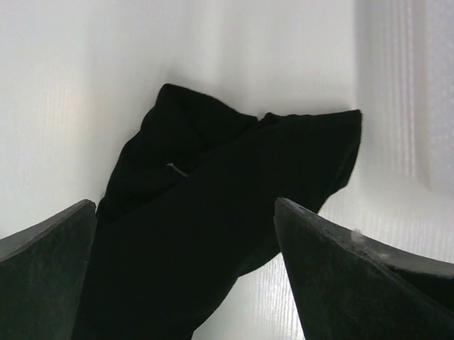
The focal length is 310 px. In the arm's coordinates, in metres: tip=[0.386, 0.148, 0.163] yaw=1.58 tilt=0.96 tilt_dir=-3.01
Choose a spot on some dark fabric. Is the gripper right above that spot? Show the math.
Dark fabric: at (211, 162)
Going straight down, the gripper lands at: (209, 199)
Error right in the image: about 0.001 m
Error up in the image: about 0.033 m
Image right, in the arm's axes = (cos(yaw), sin(yaw)) = (cos(1.58), sin(1.58)) = (-0.009, 1.000)
Image up, in the arm's axes = (-sin(yaw), cos(yaw)) = (-1.000, -0.009)
Move = error right * image right + error up * image up = 0.001 * (-0.009, 1.000) + 0.033 * (-1.000, -0.009) = (-0.033, 0.001) m
New position = tip + move = (0.386, 0.148) + (-0.033, 0.001) = (0.353, 0.149) m
Distance to move = sqrt((-0.033)^2 + 0.001^2) = 0.033 m
Lined up (within 0.02 m)? 0.033 >= 0.02, so no
